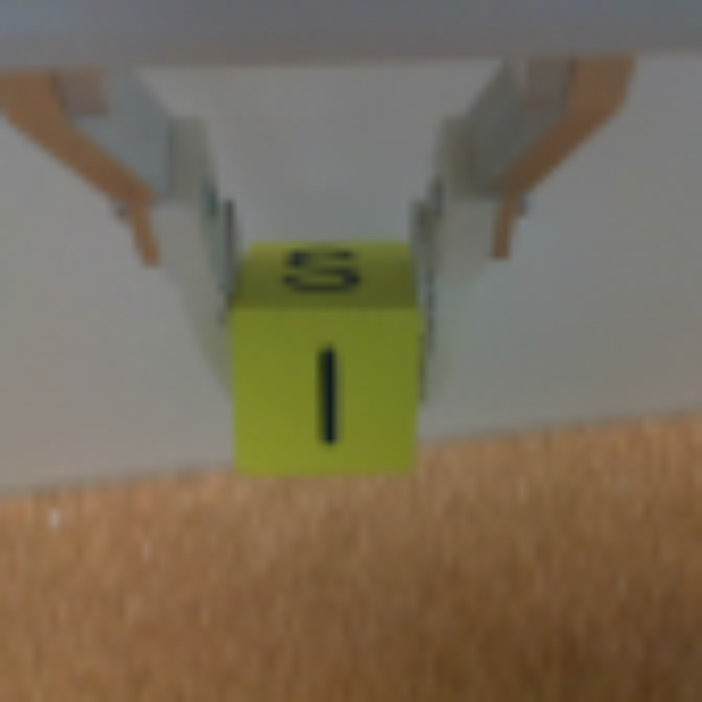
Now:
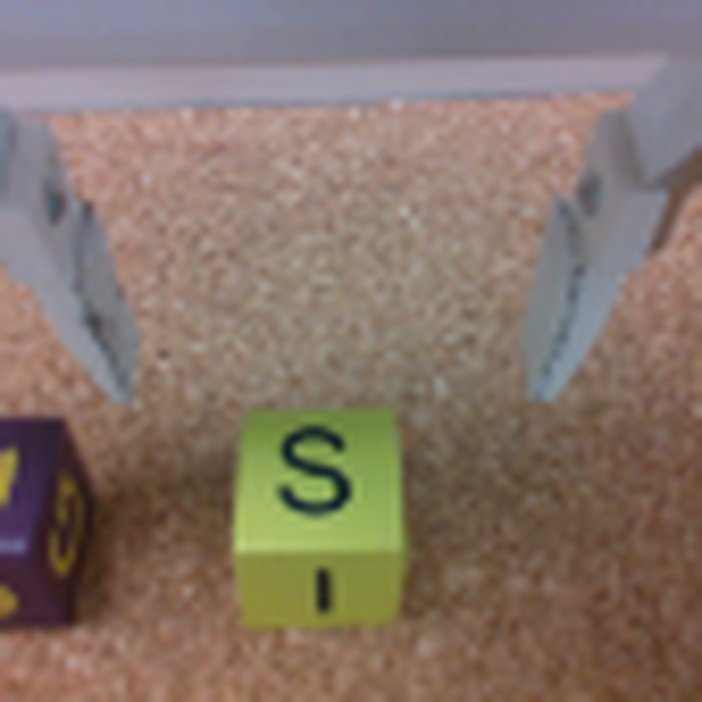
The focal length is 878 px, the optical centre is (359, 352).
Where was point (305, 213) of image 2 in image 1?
[277, 585]
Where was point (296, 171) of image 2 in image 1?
[265, 540]
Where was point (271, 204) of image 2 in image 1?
[249, 579]
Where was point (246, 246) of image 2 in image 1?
[235, 626]
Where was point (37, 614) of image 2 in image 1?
out of view
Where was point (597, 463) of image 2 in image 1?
out of view
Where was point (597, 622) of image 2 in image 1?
out of view
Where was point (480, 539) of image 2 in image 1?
out of view
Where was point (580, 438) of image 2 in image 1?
out of view
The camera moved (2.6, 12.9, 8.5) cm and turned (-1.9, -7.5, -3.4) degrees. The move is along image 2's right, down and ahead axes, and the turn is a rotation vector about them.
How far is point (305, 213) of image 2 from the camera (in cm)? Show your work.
Match in image 1: (277, 585)
Lens distortion: small
With the camera's turn undone = (277, 585) rotated by (1.9, 7.5, 3.4) degrees = (380, 551)
Disparity in y = 551 - 213 = 338 px
Pixels from centre = 551 - 352 = 199 px
Depth = (focal length * move down - pixels from centre * move ahead) / disparity = (878 * 12.9 - 199 * 8.5) / 338 = (11326.2 - 1691.5) / 338 = 9634.7 / 338 = 28.5 cm
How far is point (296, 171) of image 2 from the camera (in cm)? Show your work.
Match in image 1: (265, 540)
Lens distortion: small
With the camera's turn undone = (265, 540) rotated by (1.9, 7.5, 3.4) degrees = (370, 506)
Disparity in y = 506 - 171 = 335 px
Pixels from centre = 506 - 352 = 154 px
Depth = (focal length * move down - pixels from centre * move ahead) / disparity = (878 * 12.9 - 154 * 8.5) / 335 = (11326.2 - 1309) / 335 = 10017.2 / 335 = 29.9 cm
